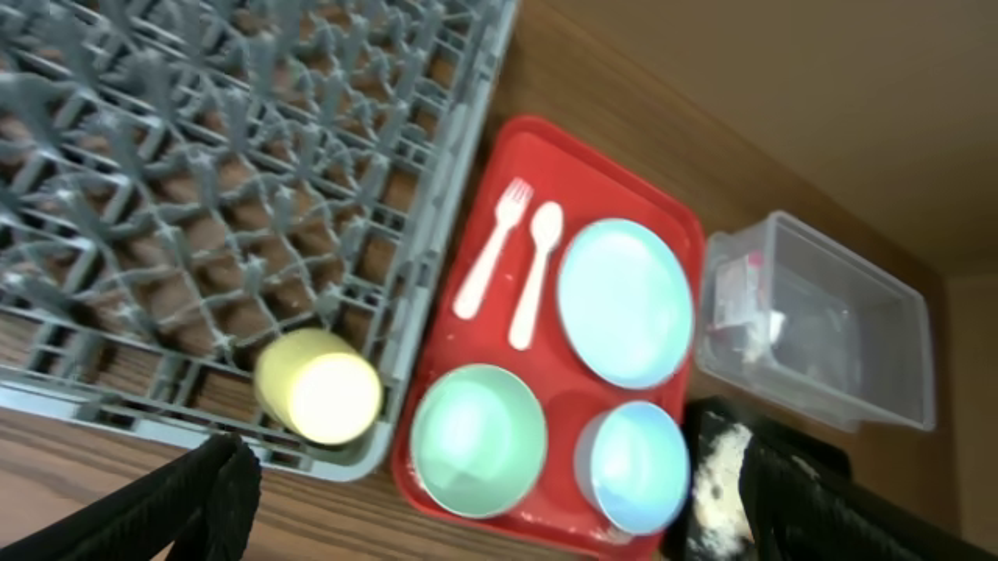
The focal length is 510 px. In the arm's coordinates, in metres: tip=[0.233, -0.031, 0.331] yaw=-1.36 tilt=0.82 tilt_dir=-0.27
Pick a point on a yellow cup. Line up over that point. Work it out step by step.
Yellow cup: pixel (317, 382)
Spot straight below the gripper: (316, 424)
Error right in the picture ≈ -0.003 m
Error up in the picture ≈ 0.024 m
Picture right, in the arm's axes = (cos(yaw), sin(yaw)) = (cos(-1.36), sin(-1.36)) = (0.209, -0.978)
Picture up, in the arm's axes = (-sin(yaw), cos(yaw)) = (0.978, 0.209)
Move = error right × picture right + error up × picture up = -0.003 × (0.209, -0.978) + 0.024 × (0.978, 0.209) = (0.023, 0.008) m
New position = tip + move = (0.233, -0.031) + (0.023, 0.008) = (0.256, -0.023) m
Distance to move = √(0.023² + 0.008²) = 0.024 m
Lined up to begin with (within 0.02 m)? 0.024 ≥ 0.02, so no
